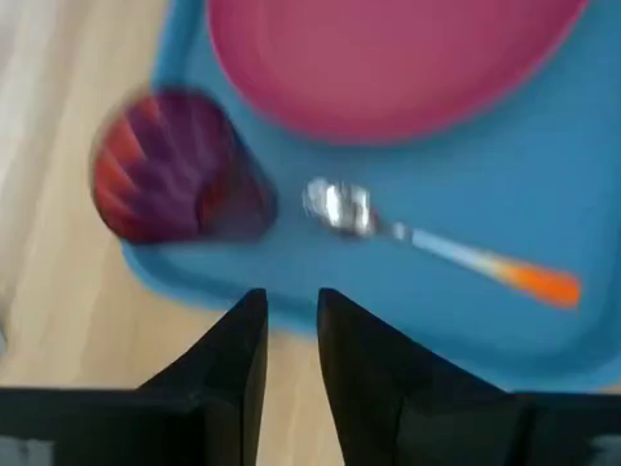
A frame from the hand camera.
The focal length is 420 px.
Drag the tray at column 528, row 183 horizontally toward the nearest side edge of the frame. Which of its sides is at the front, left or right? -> right
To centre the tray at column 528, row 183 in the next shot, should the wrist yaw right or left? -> right
